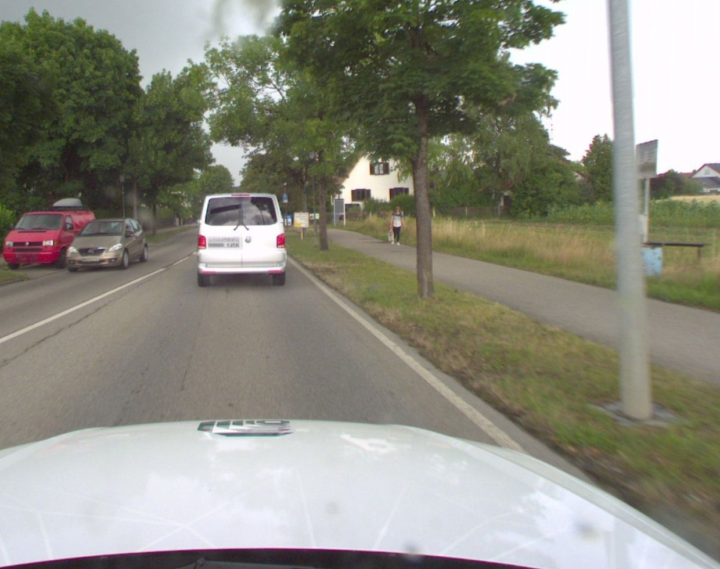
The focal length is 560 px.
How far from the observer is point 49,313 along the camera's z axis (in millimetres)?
8625

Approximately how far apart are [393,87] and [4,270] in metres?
14.6

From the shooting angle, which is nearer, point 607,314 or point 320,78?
point 607,314

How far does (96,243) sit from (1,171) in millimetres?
3800

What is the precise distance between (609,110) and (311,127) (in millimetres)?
13679

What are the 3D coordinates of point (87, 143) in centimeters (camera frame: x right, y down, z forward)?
(-1525, -762, 2858)

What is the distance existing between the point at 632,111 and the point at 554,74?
169 feet

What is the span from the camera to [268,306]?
931 centimetres

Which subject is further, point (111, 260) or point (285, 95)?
point (285, 95)

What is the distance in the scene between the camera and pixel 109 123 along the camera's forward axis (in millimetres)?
29253

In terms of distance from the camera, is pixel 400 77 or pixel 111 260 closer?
pixel 400 77

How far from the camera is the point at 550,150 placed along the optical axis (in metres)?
65.0

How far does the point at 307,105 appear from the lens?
18024 millimetres

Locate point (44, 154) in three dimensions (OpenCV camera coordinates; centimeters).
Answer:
(-1707, -675, 2721)

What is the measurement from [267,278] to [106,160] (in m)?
22.8

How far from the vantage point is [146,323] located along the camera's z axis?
7.79m

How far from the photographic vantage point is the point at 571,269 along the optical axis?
46.0 ft

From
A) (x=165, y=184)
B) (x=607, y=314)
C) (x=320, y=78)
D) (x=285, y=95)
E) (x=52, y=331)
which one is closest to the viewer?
(x=52, y=331)

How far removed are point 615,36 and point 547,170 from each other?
5340 cm

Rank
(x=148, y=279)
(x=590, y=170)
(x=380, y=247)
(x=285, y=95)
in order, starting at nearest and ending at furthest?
(x=148, y=279) → (x=285, y=95) → (x=380, y=247) → (x=590, y=170)

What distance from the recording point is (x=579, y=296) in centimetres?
1095

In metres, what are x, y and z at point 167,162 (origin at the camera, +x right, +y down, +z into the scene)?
(-11.15, -6.87, 30.63)

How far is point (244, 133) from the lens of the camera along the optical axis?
19841 mm
